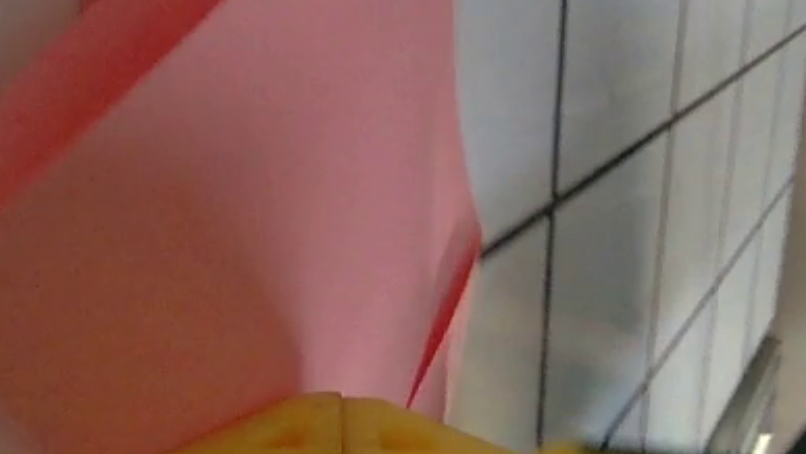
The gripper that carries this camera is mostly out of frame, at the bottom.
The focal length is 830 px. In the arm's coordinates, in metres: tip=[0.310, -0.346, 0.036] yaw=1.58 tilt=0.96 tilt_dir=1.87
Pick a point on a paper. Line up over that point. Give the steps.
Paper: at (205, 217)
Spot straight below the gripper: (209, 385)
Error right in the image ≈ 0.001 m
Error up in the image ≈ 0.022 m
Image right, in the arm's axes = (cos(yaw), sin(yaw)) = (cos(1.58), sin(1.58)) = (-0.009, 1.000)
Image up, in the arm's axes = (-sin(yaw), cos(yaw)) = (-1.000, -0.009)
Move = error right × image right + error up × image up = 0.001 × (-0.009, 1.000) + 0.022 × (-1.000, -0.009) = (-0.022, 0.001) m
New position = tip + move = (0.310, -0.346) + (-0.022, 0.001) = (0.288, -0.345) m
Length of the move = √((-0.022)² + 0.001²) = 0.022 m
Already lined up (within 0.02 m)? 0.022 ≥ 0.02, so no
